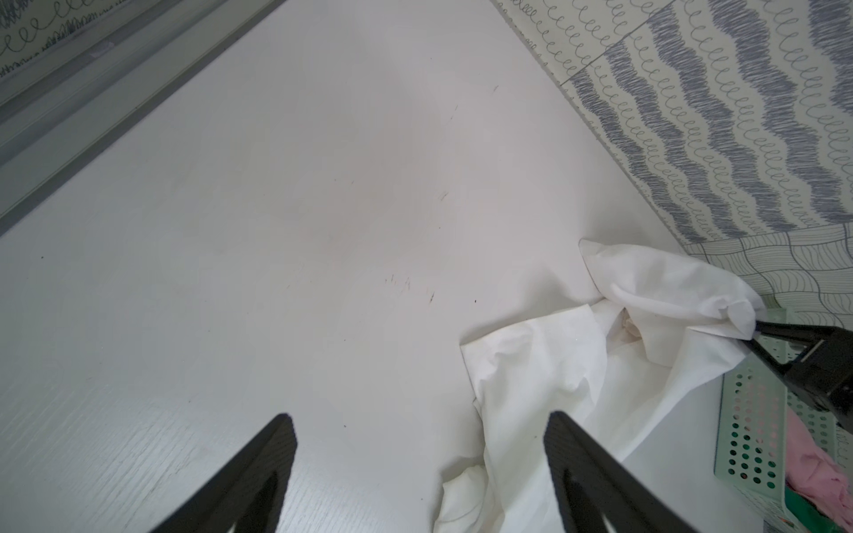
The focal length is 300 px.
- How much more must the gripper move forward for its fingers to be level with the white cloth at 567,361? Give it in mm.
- 204 millimetres
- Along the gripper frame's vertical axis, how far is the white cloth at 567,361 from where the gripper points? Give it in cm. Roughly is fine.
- Down by 17 centimetres
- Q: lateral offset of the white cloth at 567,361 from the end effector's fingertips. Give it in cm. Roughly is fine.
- Right by 17 centimetres
